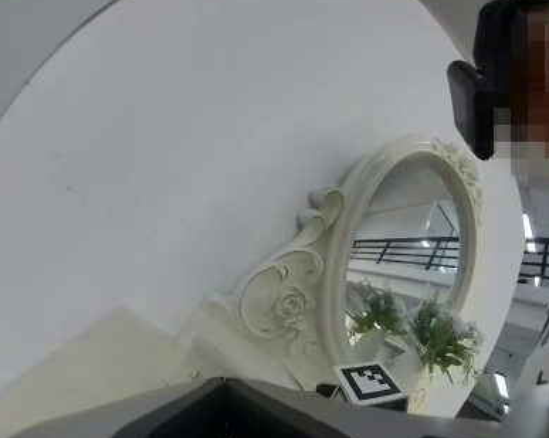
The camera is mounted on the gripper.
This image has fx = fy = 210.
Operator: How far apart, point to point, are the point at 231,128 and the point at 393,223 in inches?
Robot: 16.3 in.
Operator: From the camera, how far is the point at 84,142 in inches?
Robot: 13.0 in.
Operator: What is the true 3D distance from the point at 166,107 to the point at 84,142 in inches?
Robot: 7.1 in.
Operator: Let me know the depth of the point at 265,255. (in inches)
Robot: 15.7 in.
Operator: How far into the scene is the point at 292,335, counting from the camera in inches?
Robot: 14.3 in.
